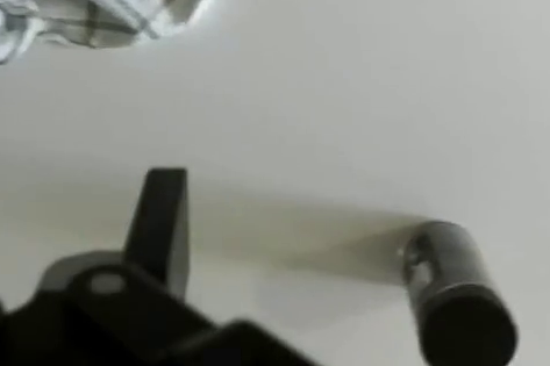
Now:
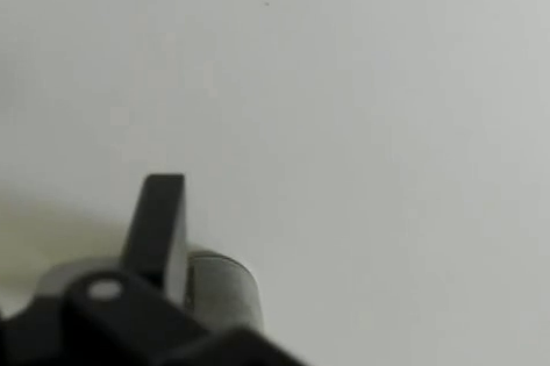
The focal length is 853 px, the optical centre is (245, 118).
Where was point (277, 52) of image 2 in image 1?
[469, 69]
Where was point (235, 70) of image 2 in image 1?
[440, 87]
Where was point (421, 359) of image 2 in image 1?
out of view
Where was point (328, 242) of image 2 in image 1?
[529, 202]
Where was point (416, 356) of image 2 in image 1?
out of view
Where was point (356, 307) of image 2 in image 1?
out of view
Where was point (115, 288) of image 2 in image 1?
on the gripper
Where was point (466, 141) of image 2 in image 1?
out of view
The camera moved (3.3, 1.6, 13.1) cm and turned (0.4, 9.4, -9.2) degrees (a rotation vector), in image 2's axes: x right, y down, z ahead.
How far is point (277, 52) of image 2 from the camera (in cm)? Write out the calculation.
In image 1: (469, 69)
Lens distortion: small
With the camera's turn undone = (469, 69) rotated by (-0.4, -9.4, 9.2) degrees = (329, 101)
Disparity in x = 329 − 277 = 52 px
Pixels from centre = 329 − 245 = 84 px
Depth = (focal length × move right − pixels from centre × move ahead) ÷ disparity = (853 × 3.3 − 84 × 13.1) ÷ 52 = (2814.9 − 1100.4) ÷ 52 = 1714.5 ÷ 52 = 33.0 cm
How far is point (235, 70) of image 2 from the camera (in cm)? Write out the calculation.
In image 1: (440, 87)
Lens distortion: small
With the camera's turn undone = (440, 87) rotated by (-0.4, -9.4, 9.2) degrees = (299, 113)
Disparity in x = 299 − 235 = 64 px
Pixels from centre = 299 − 245 = 54 px
Depth = (focal length × move right − pixels from centre × move ahead) ÷ disparity = (853 × 3.3 − 54 × 13.1) ÷ 64 = (2814.9 − 707.4) ÷ 64 = 2107.5 ÷ 64 = 32.9 cm
